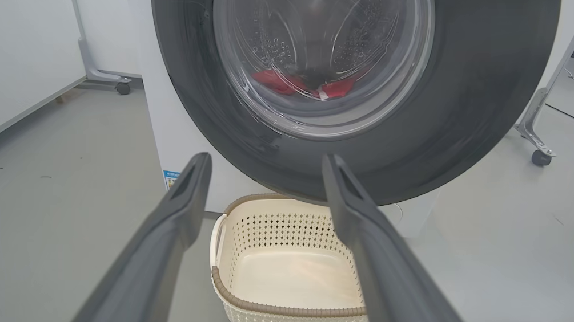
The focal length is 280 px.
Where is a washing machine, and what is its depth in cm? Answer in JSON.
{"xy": [346, 33], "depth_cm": 46.6}
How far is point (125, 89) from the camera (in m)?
1.258
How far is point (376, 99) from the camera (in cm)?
46.6
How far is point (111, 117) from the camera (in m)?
1.097
